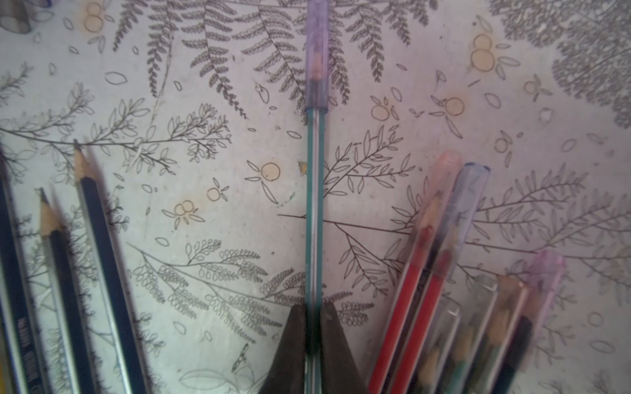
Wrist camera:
**Locate any bare pencils and estimate the distance from the camera (millimetres).**
(102, 259), 96 millimetres

**Check whether the camera can see a teal pencil.**
yep

